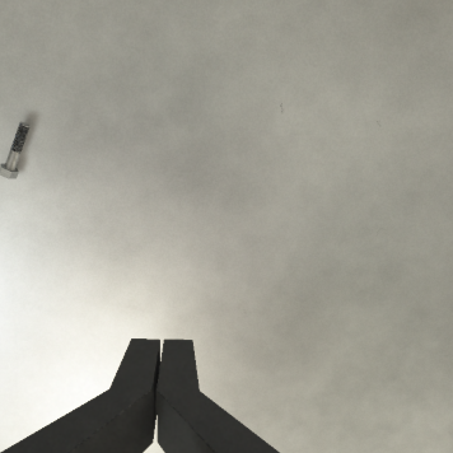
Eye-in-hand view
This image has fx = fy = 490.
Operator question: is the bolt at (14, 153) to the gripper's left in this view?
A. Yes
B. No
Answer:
A
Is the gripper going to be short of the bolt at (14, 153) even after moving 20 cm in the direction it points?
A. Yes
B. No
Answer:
B
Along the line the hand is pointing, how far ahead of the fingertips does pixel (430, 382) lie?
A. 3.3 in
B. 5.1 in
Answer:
B
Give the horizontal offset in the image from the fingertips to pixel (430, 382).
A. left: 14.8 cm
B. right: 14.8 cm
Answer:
B
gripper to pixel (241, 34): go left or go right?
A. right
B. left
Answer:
A
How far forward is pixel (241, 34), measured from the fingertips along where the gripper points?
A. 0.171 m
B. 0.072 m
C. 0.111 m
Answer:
C
